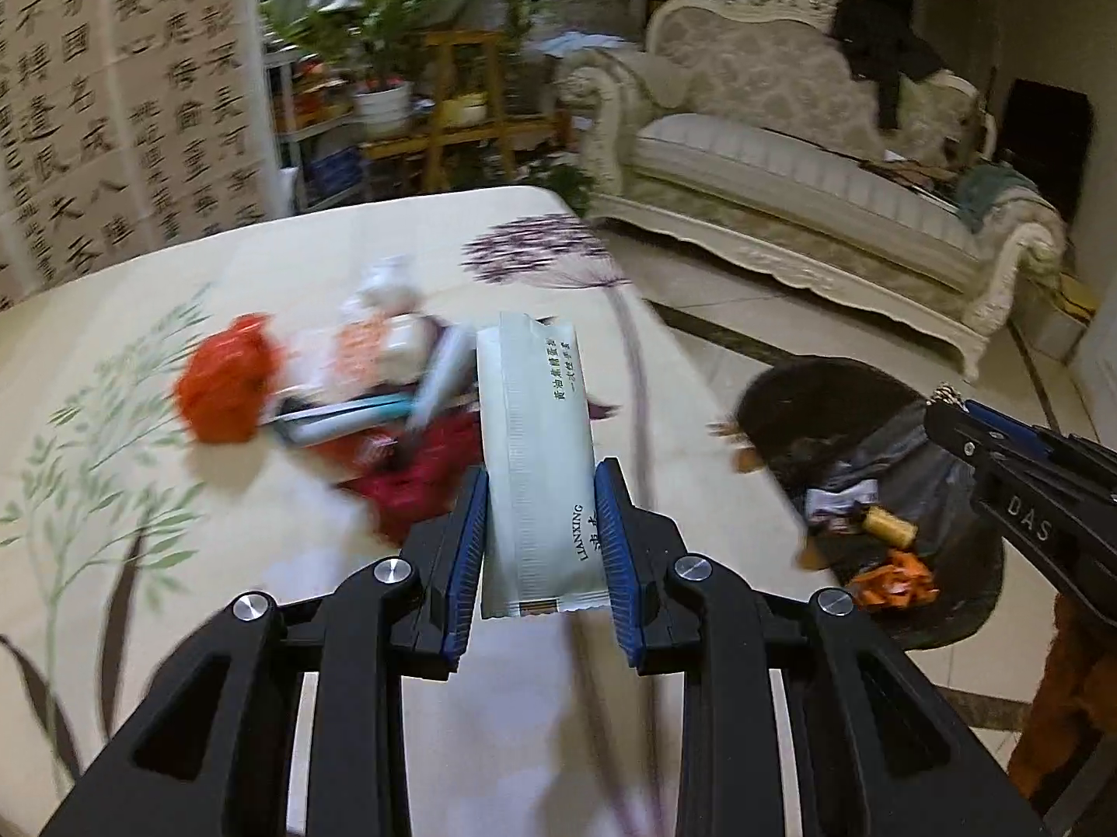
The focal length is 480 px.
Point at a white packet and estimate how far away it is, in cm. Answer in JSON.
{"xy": [541, 564], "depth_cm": 10.9}
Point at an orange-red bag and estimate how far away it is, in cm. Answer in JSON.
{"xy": [225, 381], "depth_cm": 18.8}
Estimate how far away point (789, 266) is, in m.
1.41
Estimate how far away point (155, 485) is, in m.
0.18
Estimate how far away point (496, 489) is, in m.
0.12
